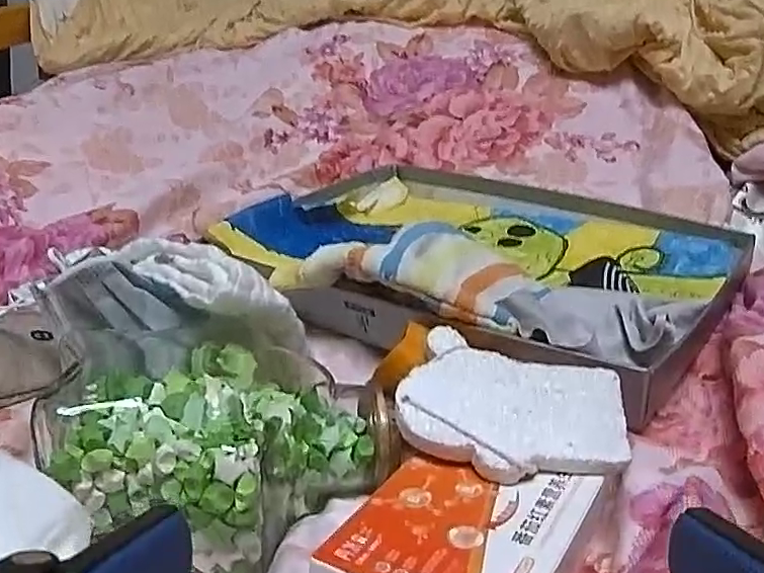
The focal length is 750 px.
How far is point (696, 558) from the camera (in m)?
0.115
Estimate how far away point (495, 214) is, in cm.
64.9
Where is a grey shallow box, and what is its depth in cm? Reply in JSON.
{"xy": [645, 387], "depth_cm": 36.1}
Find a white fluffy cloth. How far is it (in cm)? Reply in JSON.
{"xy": [524, 414], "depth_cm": 30.3}
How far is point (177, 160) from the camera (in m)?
0.697
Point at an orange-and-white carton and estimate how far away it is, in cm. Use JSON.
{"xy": [453, 566], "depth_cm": 24.3}
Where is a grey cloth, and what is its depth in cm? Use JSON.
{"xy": [625, 328], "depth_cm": 39.8}
